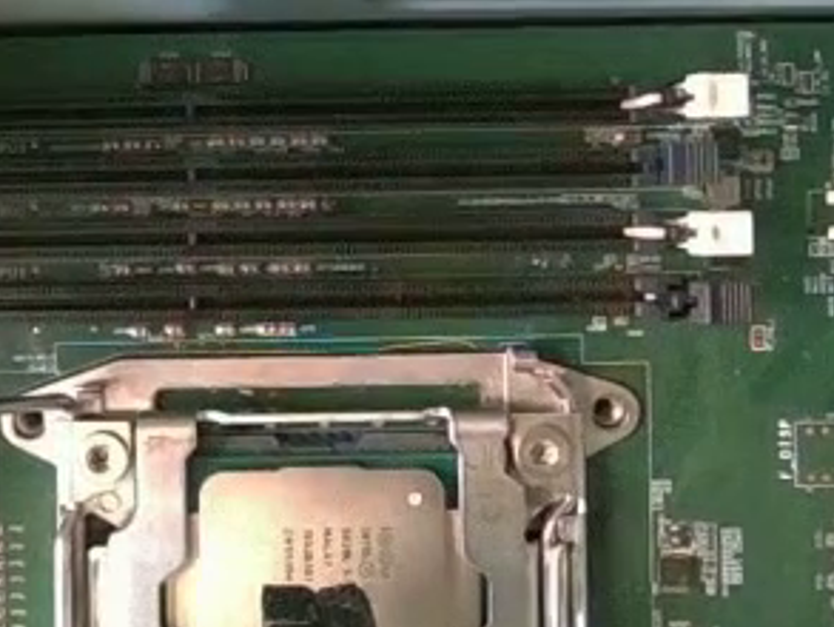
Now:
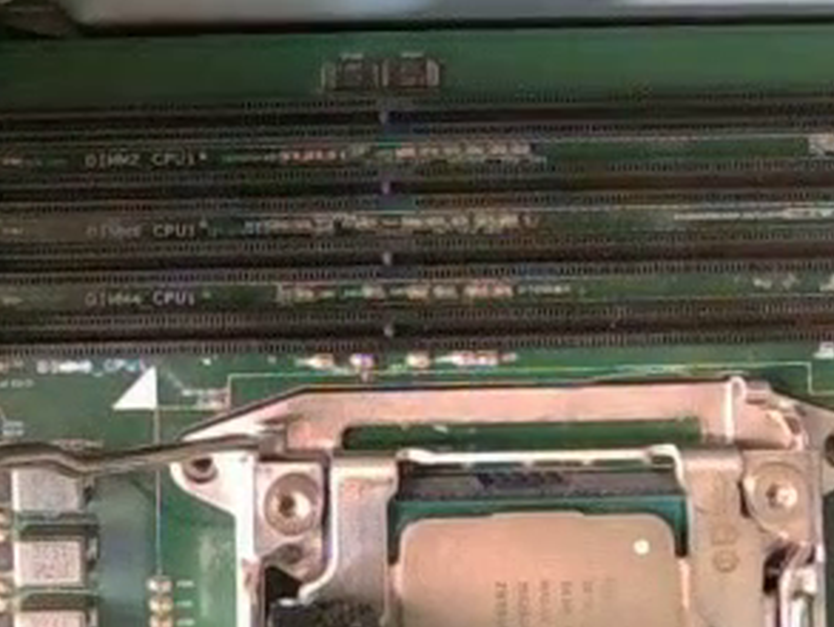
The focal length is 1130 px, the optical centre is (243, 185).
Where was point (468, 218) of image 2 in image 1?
[271, 202]
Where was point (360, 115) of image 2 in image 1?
[171, 109]
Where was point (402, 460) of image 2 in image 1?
[201, 420]
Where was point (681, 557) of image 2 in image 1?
[452, 508]
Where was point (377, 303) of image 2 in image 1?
[188, 279]
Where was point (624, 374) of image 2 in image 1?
[409, 344]
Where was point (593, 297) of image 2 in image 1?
[383, 275]
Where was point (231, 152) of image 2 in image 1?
[59, 142]
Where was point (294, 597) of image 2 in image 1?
[106, 540]
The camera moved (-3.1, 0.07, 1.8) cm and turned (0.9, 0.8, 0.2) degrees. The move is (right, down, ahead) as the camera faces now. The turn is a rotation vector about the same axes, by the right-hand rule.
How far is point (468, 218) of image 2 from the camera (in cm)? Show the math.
Match in image 1: (271, 202)
Lens distortion: small
With the camera's turn undone = (271, 202) rotated by (-0.9, -0.8, -0.2) degrees = (255, 220)
Disparity in x = 255 − 468 = -213 px
Pixels from centre = 255 − 243 = 12 px
Depth = (focal length × move right − pixels from centre × move ahead) / disparity = (1130 × (-3.1) − 12 × 1.8) / (-213) = (-3503 − 21.6) / (-213) = -3524.6 / (-213) = 16.5 cm
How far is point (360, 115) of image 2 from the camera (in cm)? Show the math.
Match in image 1: (171, 109)
Lens distortion: small
With the camera's turn undone = (171, 109) rotated by (-0.9, -0.8, -0.2) degrees = (155, 127)
Disparity in x = 155 − 360 = -205 px
Pixels from centre = 155 − 243 = -88 px
Depth = (focal length × move right − pixels from centre × move ahead) / disparity = (1130 × (-3.1) − (-88) × 1.8) / (-205) = (-3503 − (-158.4)) / (-205) = -3344.6 / (-205) = 16.3 cm
